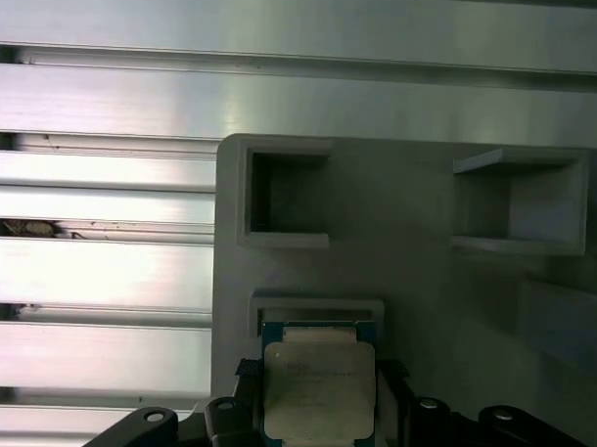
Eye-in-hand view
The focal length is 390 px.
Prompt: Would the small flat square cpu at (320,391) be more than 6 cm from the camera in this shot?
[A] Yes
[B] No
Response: [A] Yes

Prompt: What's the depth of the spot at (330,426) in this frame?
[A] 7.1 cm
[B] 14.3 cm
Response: [B] 14.3 cm

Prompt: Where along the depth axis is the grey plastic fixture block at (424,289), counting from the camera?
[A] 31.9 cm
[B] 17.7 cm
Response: [B] 17.7 cm

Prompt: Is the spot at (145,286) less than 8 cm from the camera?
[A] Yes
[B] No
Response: [B] No

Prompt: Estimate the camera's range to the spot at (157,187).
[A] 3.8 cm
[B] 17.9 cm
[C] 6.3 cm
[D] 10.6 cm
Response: [B] 17.9 cm

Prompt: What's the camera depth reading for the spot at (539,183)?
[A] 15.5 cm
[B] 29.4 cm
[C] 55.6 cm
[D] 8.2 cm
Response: [A] 15.5 cm

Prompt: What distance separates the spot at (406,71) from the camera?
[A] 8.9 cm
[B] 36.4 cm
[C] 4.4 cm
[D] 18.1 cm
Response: [D] 18.1 cm

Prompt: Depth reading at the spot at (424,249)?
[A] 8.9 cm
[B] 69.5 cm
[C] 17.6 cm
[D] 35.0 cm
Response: [C] 17.6 cm

